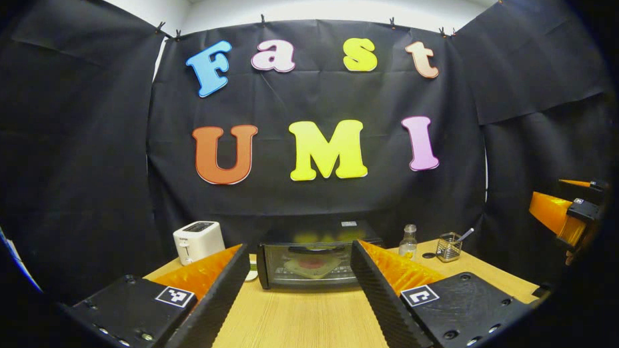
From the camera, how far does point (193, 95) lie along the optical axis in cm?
85.3

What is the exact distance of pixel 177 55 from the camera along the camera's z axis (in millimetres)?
818

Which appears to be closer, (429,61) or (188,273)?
(188,273)

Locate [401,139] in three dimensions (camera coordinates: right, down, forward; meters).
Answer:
(0.416, -0.171, 0.887)

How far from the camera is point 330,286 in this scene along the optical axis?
50.2cm

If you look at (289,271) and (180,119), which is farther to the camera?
(180,119)

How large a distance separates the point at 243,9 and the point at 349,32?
709mm

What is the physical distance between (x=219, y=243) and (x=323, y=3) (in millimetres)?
1585

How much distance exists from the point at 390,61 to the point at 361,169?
2.128 feet

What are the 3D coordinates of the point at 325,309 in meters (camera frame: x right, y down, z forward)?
(0.042, 0.388, 0.431)

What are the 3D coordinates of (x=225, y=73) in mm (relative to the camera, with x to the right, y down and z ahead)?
(-407, -544, 867)

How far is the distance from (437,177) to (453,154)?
0.530ft

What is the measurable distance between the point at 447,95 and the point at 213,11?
156.0cm

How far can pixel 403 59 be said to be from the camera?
2.888 feet

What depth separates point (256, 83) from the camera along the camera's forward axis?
87.2 cm

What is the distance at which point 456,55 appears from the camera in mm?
857

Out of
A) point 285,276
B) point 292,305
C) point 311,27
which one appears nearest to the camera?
point 292,305

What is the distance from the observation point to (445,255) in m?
0.554

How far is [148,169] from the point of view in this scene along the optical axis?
32.58 inches

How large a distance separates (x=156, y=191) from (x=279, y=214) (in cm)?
62.1

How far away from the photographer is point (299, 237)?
1.795ft

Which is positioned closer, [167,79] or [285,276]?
[285,276]

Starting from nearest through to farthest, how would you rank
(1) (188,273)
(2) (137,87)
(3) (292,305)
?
1. (1) (188,273)
2. (3) (292,305)
3. (2) (137,87)
